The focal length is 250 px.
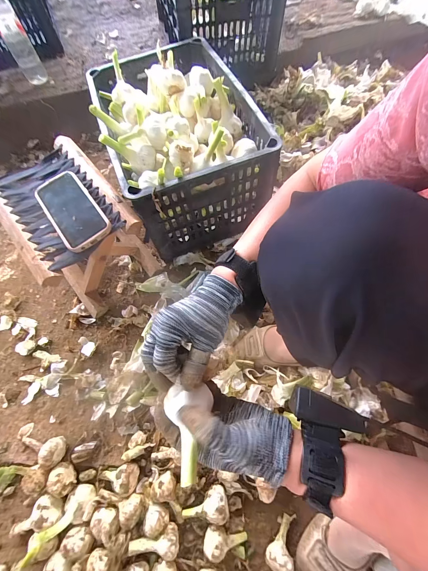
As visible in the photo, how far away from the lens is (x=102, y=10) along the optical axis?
982 millimetres

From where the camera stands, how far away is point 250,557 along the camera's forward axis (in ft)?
1.432

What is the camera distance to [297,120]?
0.785 m

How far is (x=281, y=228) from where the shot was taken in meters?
0.197

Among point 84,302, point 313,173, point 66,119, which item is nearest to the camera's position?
point 313,173

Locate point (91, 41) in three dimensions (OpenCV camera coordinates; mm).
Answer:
(-428, -856, 876)

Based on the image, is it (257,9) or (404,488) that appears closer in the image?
(404,488)

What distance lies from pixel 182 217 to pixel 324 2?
3.177 feet

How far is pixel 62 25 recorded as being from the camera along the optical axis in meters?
0.932

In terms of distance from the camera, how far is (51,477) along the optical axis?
1.387 feet

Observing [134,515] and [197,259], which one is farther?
[197,259]

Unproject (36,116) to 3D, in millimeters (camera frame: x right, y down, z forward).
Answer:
(-547, -524, 774)

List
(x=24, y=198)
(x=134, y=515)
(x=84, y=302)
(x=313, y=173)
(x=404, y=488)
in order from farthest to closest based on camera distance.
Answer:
(x=84, y=302) > (x=24, y=198) > (x=134, y=515) > (x=313, y=173) > (x=404, y=488)

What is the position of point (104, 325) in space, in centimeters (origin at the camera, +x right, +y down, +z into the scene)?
(-25.3, 9.3, 57.8)

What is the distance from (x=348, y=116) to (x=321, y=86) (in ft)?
0.412

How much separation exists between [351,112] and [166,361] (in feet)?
2.714

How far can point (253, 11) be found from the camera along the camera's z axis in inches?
24.71

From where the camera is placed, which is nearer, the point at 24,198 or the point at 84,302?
the point at 24,198

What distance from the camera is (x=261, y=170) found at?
47.8 cm

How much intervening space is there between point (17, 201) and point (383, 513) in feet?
2.143

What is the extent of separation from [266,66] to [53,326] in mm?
944

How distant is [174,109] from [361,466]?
59.8 centimetres

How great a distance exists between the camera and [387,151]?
21.5 centimetres
